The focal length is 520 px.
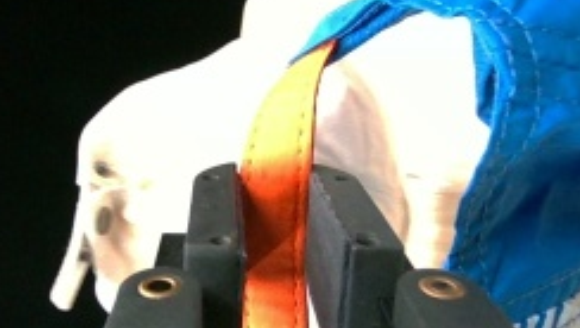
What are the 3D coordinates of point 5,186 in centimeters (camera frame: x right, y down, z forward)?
(-67.5, 5.3, 115.4)

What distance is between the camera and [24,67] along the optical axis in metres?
1.198

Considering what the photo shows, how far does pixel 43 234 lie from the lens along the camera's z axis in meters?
1.204

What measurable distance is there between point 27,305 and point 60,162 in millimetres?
356

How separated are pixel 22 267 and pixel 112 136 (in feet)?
3.653

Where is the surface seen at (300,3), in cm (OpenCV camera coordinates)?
(1.1, -18.5, 60.6)

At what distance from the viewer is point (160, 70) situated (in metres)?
1.431

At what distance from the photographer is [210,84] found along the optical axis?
0.238 metres

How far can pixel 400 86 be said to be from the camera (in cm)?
45.3

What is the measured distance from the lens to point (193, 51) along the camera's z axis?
4.928 ft

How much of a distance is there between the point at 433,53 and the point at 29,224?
3.559ft

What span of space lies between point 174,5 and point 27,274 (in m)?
0.837

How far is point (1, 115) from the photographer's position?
115.6 centimetres

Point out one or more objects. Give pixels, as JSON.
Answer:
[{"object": "orange strap", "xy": [276, 234]}]

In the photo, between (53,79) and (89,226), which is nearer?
(89,226)

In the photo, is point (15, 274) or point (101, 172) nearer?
point (101, 172)

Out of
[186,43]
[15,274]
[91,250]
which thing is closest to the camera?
[91,250]

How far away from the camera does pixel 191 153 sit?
224 millimetres
